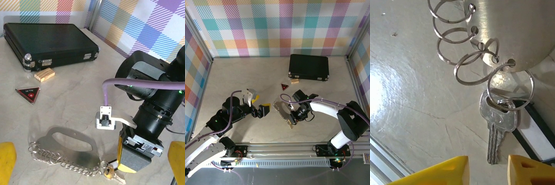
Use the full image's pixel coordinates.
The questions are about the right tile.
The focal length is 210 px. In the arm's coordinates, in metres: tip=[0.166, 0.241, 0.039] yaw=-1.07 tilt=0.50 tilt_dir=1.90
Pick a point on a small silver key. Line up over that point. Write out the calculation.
Small silver key: pixel (496, 120)
Where the gripper would land: (512, 133)
Error right in the picture ≈ -0.011 m
Error up in the picture ≈ 0.006 m
Picture right, in the arm's axes = (cos(yaw), sin(yaw)) = (cos(-1.07), sin(-1.07)) = (0.480, -0.877)
Picture up, in the arm's axes = (-sin(yaw), cos(yaw)) = (0.877, 0.480)
Move = error right × picture right + error up × picture up = -0.011 × (0.480, -0.877) + 0.006 × (0.877, 0.480) = (0.000, 0.013) m
New position = tip + move = (0.166, 0.241) + (0.000, 0.013) = (0.166, 0.254) m
Length of the move = √(0.000² + 0.013²) = 0.013 m
Lined up already (within 0.02 m)? 0.013 < 0.02, so yes
